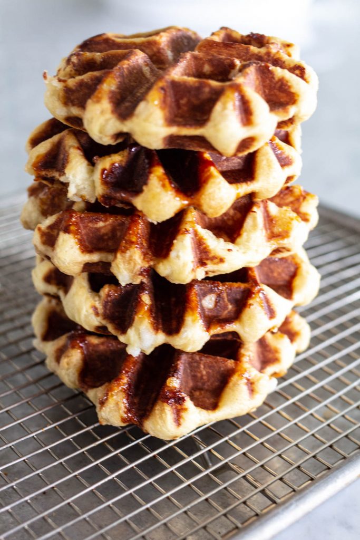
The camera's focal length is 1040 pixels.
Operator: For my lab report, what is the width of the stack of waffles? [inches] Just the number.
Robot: 4.5
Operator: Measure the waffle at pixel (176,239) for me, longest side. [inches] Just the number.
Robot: 4.4
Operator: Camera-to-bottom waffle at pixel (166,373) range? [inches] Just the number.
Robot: 16.8
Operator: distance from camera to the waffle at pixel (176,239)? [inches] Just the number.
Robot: 15.8
